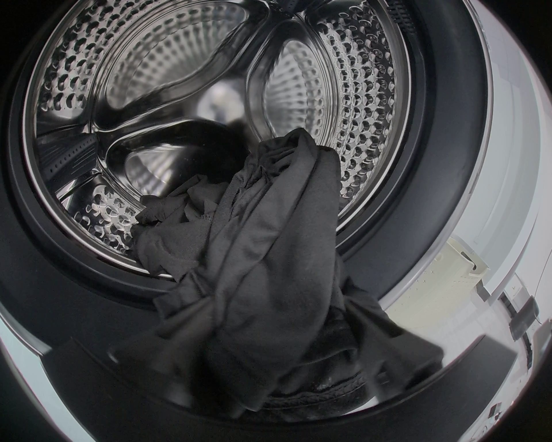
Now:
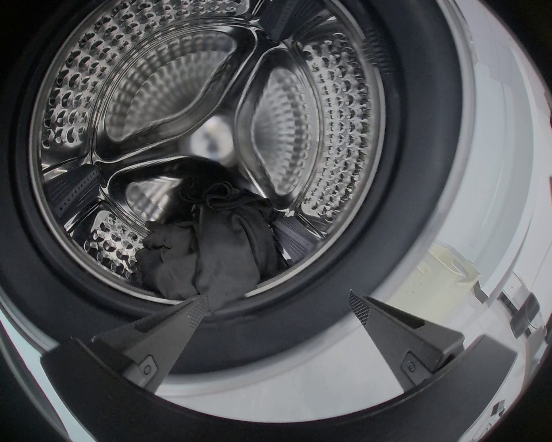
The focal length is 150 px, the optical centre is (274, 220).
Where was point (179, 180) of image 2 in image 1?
[184, 148]
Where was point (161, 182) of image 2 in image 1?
[164, 152]
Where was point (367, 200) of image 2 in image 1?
[394, 166]
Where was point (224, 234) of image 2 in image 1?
[232, 198]
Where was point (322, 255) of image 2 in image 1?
[344, 226]
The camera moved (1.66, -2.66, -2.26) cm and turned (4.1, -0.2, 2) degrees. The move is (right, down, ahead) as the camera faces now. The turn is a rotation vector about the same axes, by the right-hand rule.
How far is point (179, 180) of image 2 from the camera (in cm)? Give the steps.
Same point in image 1: (184, 148)
Lens distortion: too large to triangulate
Depth by eye ≈ 26.0 cm
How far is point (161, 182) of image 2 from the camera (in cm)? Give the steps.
Same point in image 1: (164, 152)
Lens distortion: too large to triangulate
Depth by eye ≈ 24.4 cm
